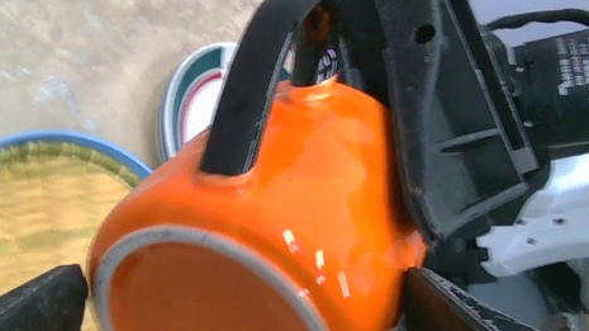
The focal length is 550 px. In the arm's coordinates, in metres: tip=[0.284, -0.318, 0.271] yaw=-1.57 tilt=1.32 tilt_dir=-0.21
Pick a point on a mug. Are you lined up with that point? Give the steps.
Mug: pixel (256, 247)
Where the gripper would land if lowered straight down: (242, 276)
Error right in the image ≈ -0.018 m (as if seen from straight overhead; perspective puts the point's pixel right of the landing spot)
Error up in the image ≈ -0.003 m
Image right, in the arm's axes = (cos(yaw), sin(yaw)) = (cos(-1.57), sin(-1.57)) = (0.001, -1.000)
Image up, in the arm's axes = (-sin(yaw), cos(yaw)) = (1.000, 0.001)
Move = error right * image right + error up * image up = -0.018 * (0.001, -1.000) + (-0.003) * (1.000, 0.001) = (-0.003, 0.018) m
Target = tip + move = (0.284, -0.318) + (-0.003, 0.018) = (0.281, -0.300) m
Distance to move = sqrt((-0.003)^2 + 0.018^2) = 0.018 m
Lined up (within 0.02 m)? 0.018 < 0.02, so yes
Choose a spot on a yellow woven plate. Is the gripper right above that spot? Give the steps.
Yellow woven plate: pixel (10, 214)
Where the gripper would land if lowered straight down: (242, 276)
Error right in the image ≈ -0.005 m
Error up in the image ≈ 0.084 m
Image right, in the arm's axes = (cos(yaw), sin(yaw)) = (cos(-1.57), sin(-1.57)) = (0.001, -1.000)
Image up, in the arm's axes = (-sin(yaw), cos(yaw)) = (1.000, 0.001)
Move = error right * image right + error up * image up = -0.005 * (0.001, -1.000) + 0.084 * (1.000, 0.001) = (0.084, 0.005) m
Target = tip + move = (0.284, -0.318) + (0.084, 0.005) = (0.368, -0.313) m
Distance to move = sqrt(0.084^2 + 0.005^2) = 0.084 m
Lined up (within 0.02 m)? 0.084 >= 0.02, so no
